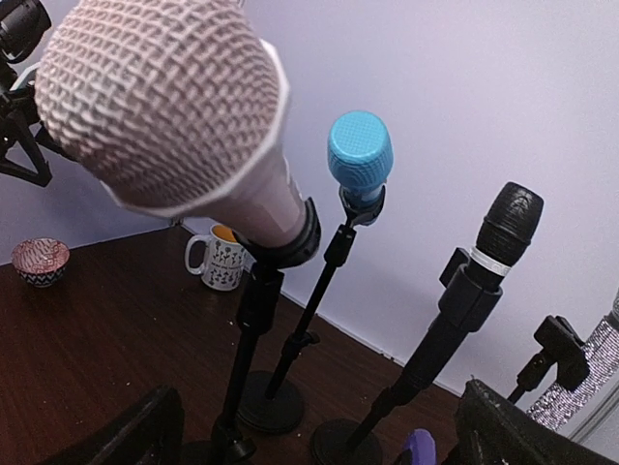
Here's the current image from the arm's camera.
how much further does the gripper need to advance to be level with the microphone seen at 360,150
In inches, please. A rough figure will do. That'd be 5 in.
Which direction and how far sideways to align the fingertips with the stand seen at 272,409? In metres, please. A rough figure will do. About 0.06 m to the left, I think.
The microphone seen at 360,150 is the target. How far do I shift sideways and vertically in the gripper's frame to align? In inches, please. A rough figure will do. Move 1 in to the right and 2 in up.
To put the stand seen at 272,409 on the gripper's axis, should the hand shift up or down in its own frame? In the gripper's own frame, the vertical direction toward the stand seen at 272,409 is down.
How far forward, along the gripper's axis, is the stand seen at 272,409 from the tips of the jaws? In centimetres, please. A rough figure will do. 22 cm along the approach axis.
